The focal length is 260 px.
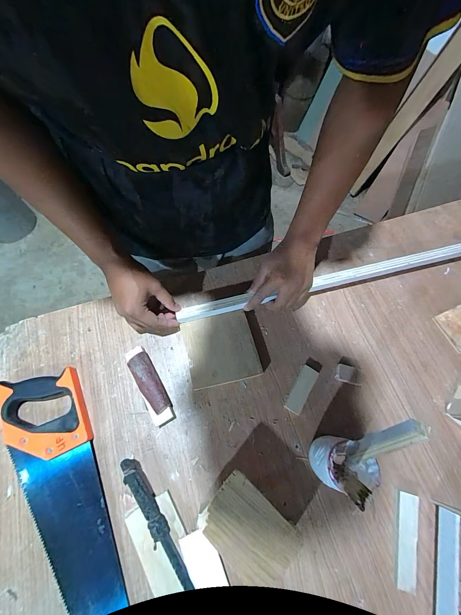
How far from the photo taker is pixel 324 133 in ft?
1.190

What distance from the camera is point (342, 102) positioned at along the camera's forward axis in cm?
33.2

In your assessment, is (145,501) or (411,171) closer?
(145,501)

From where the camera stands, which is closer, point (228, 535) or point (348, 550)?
point (228, 535)

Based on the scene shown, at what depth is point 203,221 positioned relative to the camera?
40.0 centimetres

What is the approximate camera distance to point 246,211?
45.3 centimetres

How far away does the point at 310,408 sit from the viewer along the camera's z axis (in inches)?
16.72

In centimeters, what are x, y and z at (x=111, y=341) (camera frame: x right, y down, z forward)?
(-21.4, 6.2, 46.4)

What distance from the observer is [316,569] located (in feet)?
1.149

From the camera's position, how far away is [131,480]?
14.20 inches

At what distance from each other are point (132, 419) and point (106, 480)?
3.39 inches

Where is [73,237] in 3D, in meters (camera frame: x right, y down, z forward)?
(-0.225, -0.100, 0.368)

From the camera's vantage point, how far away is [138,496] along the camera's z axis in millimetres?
354

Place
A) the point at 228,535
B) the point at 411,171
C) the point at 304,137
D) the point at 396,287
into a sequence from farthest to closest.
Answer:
the point at 304,137
the point at 411,171
the point at 396,287
the point at 228,535

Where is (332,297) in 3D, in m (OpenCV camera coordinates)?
(0.198, -0.020, 0.500)

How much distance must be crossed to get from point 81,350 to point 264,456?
357mm

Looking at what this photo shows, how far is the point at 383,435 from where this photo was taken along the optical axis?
11.13 inches

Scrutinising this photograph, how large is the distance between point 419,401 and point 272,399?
0.245 metres

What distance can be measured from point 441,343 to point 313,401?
26.5 cm

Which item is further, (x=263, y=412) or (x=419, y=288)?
(x=419, y=288)

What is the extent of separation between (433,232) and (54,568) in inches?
33.99

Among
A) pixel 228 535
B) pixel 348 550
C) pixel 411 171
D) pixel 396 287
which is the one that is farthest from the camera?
pixel 411 171

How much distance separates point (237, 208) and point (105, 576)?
0.548m
